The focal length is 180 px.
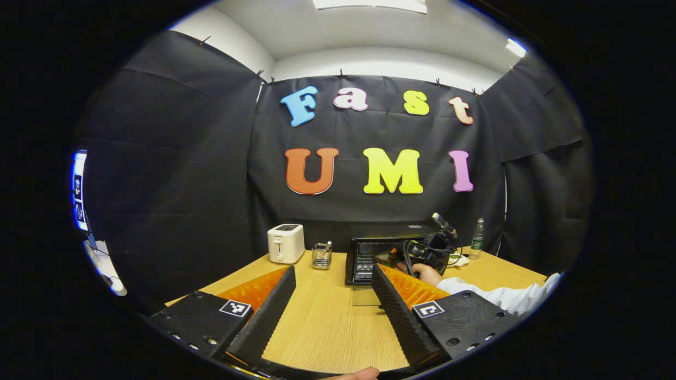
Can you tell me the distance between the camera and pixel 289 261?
616mm

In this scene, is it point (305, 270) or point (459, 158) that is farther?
point (459, 158)

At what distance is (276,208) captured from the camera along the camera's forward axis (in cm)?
93.6

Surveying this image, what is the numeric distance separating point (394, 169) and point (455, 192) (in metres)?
0.406

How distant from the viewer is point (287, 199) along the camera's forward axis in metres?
0.935

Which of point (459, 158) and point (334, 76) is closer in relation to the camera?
point (459, 158)

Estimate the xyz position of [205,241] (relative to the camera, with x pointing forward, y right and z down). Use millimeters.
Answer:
(612, -634, 275)

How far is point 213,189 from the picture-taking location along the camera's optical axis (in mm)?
689

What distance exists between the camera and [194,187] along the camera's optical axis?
1.933 feet

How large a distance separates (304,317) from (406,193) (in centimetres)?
81.1

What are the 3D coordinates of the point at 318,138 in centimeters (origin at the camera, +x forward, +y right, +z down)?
(97.2, -11.2, -34.2)

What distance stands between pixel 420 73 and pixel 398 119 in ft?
2.366

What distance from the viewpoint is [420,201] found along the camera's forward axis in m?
0.868

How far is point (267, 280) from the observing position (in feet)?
0.353

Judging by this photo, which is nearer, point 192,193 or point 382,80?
point 192,193

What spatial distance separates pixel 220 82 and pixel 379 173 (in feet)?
3.659

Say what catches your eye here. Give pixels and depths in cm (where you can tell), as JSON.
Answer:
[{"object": "small wire holder", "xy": [320, 255]}, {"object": "bottle", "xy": [477, 239], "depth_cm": 52.8}, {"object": "white sleeve", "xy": [502, 295]}, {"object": "white dish", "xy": [459, 261], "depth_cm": 52.3}, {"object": "black electric oven", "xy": [391, 232], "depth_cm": 52.8}, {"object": "white toaster", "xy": [286, 243], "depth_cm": 61.7}]

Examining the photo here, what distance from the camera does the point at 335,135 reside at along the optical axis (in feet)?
3.170
